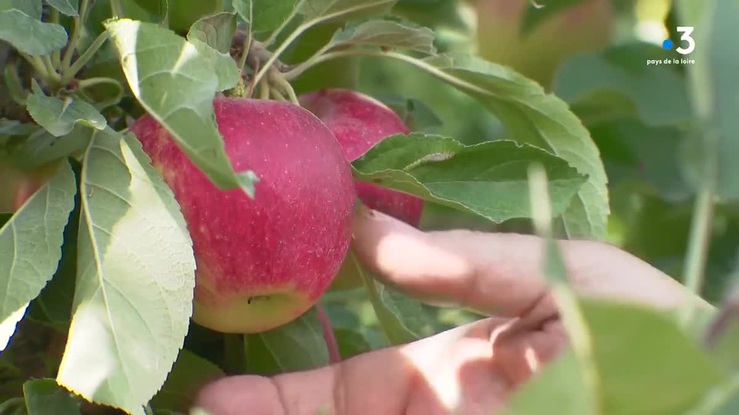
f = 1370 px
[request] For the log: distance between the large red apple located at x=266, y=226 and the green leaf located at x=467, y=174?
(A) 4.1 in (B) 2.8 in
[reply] B
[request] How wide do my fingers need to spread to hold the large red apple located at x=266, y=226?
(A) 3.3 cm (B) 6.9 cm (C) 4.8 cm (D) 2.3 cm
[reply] B
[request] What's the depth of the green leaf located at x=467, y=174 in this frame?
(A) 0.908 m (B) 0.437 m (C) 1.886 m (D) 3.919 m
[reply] B
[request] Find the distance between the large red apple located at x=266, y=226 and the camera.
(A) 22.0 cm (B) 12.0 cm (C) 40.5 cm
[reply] C
